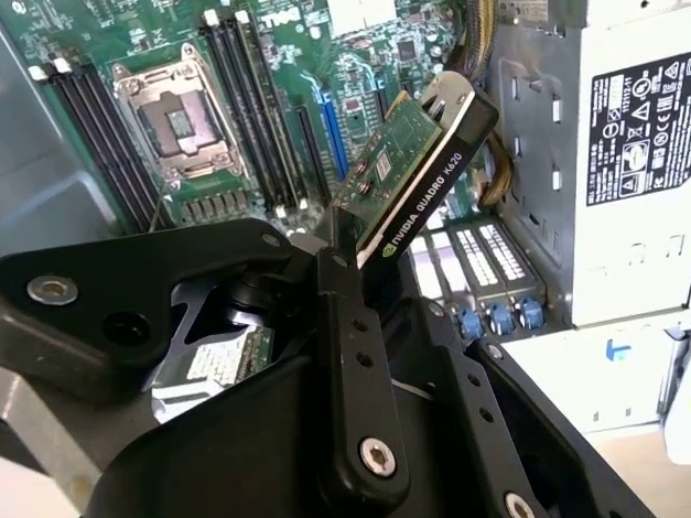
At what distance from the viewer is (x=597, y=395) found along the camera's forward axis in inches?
21.12

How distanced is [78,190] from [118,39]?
0.12 m

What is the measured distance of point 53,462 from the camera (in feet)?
0.20

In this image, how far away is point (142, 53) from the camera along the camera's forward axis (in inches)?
12.46

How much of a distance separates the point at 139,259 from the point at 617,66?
0.21 meters

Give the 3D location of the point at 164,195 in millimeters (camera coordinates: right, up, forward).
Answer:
(-156, 55, 375)

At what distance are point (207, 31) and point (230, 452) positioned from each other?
317mm

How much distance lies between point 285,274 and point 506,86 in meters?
0.25

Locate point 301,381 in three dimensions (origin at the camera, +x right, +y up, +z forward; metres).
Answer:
(-0.008, -0.022, 0.079)

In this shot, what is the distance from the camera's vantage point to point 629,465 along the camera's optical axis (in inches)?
24.39

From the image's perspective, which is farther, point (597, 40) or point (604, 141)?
point (604, 141)

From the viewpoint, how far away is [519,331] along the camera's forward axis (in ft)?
0.93

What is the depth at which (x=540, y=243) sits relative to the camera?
29.4 cm

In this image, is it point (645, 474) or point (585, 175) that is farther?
point (645, 474)

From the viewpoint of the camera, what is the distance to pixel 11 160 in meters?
0.29

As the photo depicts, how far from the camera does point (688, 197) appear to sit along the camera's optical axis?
22.1cm

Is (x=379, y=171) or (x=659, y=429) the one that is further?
(x=659, y=429)

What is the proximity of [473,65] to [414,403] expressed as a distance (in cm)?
22.5

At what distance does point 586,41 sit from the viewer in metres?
0.19

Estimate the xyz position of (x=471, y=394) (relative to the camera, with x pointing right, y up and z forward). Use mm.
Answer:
(25, -27, 85)

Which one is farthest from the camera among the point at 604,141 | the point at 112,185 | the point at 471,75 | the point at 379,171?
the point at 112,185

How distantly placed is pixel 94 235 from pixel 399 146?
0.32 meters

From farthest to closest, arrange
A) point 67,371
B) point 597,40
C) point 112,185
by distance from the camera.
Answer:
point 112,185
point 597,40
point 67,371
